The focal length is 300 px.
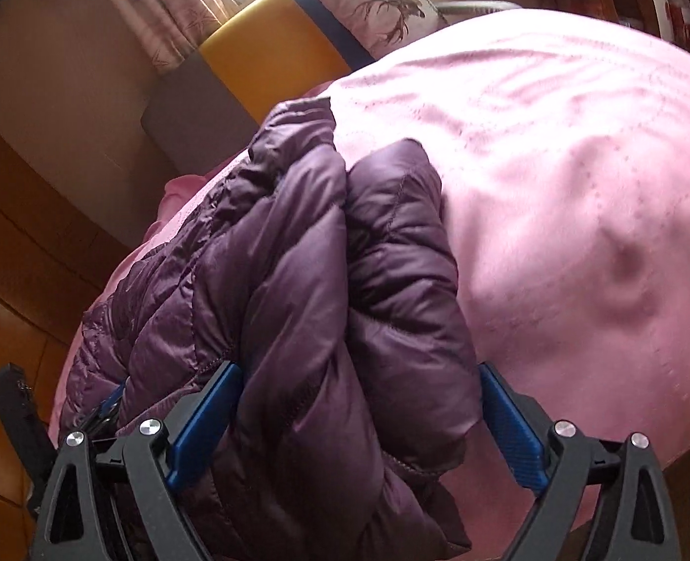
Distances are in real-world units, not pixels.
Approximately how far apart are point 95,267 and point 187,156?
943 millimetres

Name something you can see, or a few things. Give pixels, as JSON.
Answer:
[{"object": "jacket", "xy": [306, 260]}]

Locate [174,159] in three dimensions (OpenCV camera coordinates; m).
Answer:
(-0.696, -0.494, 1.033)

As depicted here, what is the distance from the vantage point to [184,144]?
1004 mm

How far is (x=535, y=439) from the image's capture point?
64 mm

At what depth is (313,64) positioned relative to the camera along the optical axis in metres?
0.88

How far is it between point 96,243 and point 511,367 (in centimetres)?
202.2

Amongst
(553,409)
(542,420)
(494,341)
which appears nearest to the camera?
(542,420)

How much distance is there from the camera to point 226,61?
84.0 cm

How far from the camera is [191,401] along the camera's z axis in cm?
8.6

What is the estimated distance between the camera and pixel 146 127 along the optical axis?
0.95 meters

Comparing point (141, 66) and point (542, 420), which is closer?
point (542, 420)

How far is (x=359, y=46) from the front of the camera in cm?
82.5

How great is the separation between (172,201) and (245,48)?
0.62 metres

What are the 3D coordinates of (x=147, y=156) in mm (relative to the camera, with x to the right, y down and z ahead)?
(-1014, -636, 1227)

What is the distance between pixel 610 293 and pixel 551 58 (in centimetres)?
29.9

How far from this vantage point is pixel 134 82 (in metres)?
0.93
